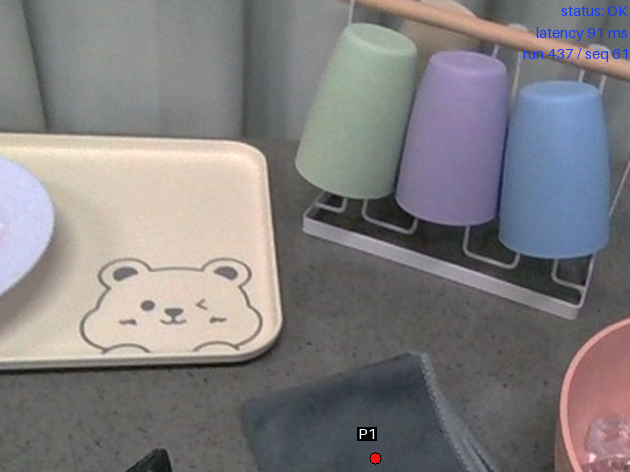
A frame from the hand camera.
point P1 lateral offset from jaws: 0.9 inches to the left.
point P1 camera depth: 16.5 inches.
